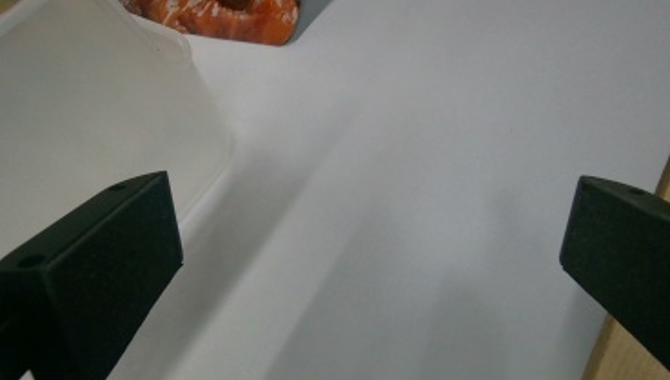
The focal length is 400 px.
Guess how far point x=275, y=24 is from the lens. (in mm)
210
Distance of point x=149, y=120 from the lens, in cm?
13.5
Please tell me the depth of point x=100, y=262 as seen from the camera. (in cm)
6.6
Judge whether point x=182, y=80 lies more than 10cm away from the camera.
Yes.
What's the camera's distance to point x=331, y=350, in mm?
126
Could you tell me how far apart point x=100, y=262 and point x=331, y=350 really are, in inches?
3.2
